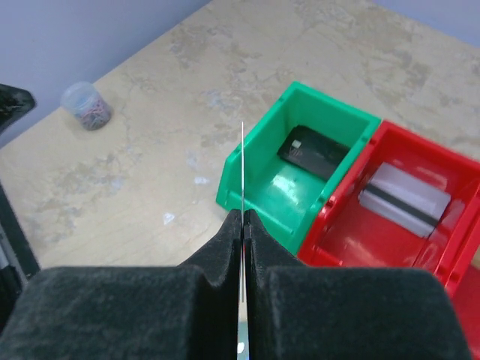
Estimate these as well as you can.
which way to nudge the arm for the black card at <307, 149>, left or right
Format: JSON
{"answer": "right"}
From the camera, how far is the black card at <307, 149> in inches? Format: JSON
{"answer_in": 16.0}
